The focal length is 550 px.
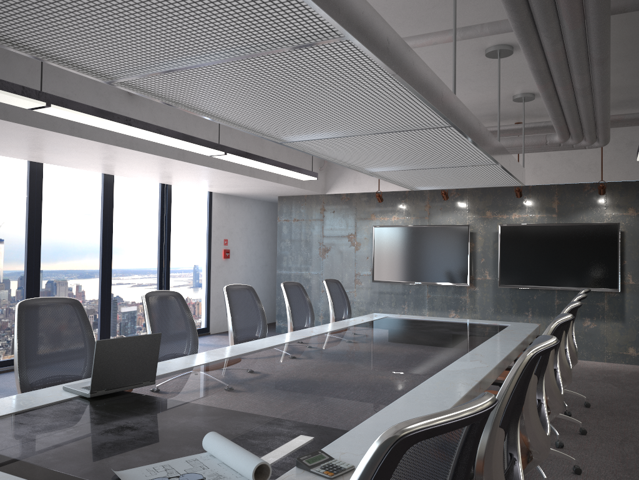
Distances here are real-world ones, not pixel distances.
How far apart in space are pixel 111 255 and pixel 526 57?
6373mm

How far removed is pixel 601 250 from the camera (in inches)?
304

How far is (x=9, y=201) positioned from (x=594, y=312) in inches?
311

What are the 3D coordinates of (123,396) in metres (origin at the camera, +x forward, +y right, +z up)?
(2.69, -0.95, -0.76)

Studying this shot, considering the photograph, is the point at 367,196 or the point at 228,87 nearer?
the point at 228,87

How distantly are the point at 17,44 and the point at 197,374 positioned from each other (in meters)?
1.91

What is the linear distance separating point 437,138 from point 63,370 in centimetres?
293

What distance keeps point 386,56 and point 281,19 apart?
0.60 m

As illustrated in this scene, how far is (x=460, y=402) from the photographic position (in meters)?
2.71

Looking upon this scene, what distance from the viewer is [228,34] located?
2.19 metres

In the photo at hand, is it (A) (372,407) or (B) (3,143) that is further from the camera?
(B) (3,143)

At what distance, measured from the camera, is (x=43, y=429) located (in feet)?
7.13

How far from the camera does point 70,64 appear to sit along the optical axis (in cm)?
256

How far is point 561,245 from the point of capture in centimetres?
797

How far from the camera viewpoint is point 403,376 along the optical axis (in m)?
3.23

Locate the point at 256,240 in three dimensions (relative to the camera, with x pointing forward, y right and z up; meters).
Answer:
(11.25, -1.29, -0.02)

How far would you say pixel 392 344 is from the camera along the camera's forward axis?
14.5 ft

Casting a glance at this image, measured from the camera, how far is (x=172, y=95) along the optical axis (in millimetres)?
3048

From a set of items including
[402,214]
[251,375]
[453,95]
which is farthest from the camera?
[402,214]

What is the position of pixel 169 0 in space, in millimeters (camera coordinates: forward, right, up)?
(1909, -518, 824)

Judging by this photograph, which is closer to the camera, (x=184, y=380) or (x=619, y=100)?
(x=184, y=380)

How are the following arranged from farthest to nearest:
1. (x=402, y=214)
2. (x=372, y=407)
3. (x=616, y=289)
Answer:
1. (x=402, y=214)
2. (x=616, y=289)
3. (x=372, y=407)

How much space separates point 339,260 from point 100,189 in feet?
13.4
